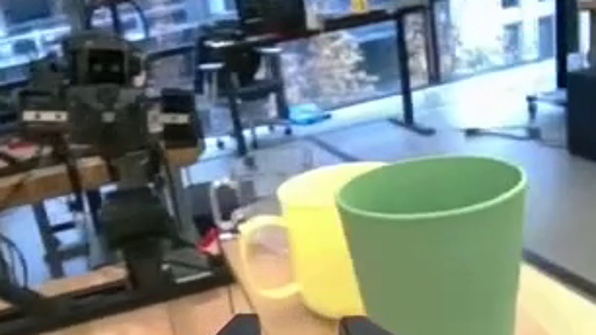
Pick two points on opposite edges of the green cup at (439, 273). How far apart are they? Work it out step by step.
True size: about 7.0 cm
Edge pixels: (354, 268), (516, 278)
Size in the image = sqrt((516 - 354)^2 + (278 - 268)^2) = 162 px
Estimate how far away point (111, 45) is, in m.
0.672
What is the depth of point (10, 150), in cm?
199.3
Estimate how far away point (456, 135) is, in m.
4.323
